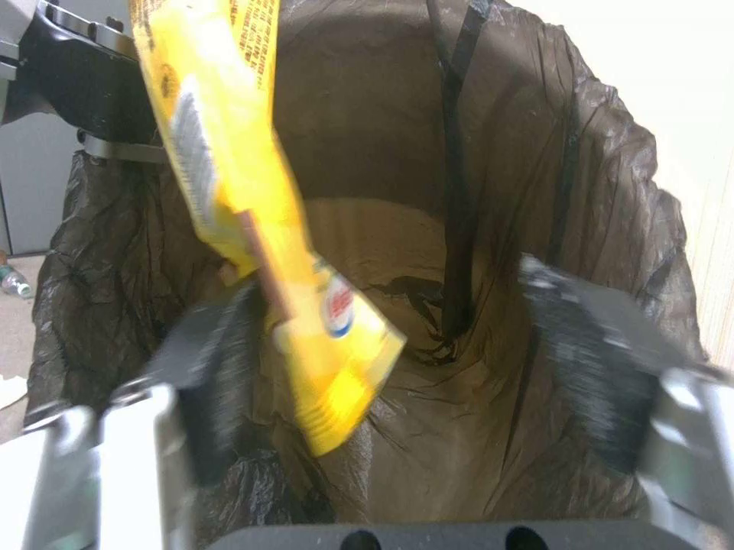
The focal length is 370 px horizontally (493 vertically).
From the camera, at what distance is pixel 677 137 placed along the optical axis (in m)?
0.520

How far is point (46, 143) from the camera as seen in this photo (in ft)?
4.852

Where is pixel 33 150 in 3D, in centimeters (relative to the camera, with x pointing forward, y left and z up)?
(146.3, 132.2, 37.6)

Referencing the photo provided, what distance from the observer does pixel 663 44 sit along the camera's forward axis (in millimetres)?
508

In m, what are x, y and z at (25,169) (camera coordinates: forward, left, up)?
(1.460, 1.348, 0.318)

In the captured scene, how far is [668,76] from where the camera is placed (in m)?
0.512

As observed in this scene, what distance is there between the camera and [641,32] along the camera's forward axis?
525mm

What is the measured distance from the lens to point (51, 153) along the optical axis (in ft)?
4.900

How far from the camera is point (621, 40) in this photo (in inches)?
21.57

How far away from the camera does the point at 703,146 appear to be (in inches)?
19.67

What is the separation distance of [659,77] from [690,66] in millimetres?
34

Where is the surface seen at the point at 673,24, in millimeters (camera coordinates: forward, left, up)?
(493, -411, 254)

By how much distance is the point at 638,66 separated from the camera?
538 mm
